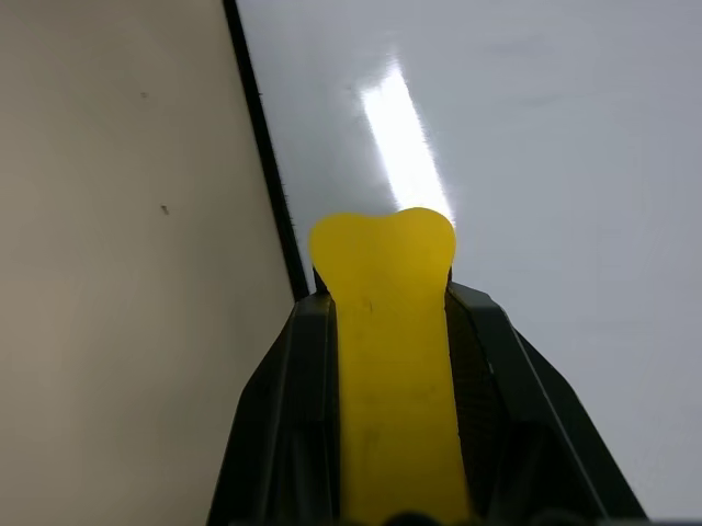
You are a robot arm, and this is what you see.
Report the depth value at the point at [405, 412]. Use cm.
Close to 7.7 cm.
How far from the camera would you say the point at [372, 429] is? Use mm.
About 77 mm.
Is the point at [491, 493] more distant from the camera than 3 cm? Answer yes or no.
yes
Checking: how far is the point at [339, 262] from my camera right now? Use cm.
About 9.0 cm from the camera.
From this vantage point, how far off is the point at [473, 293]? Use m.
Around 0.089 m.
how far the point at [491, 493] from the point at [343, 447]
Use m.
About 0.025 m, straight-line.
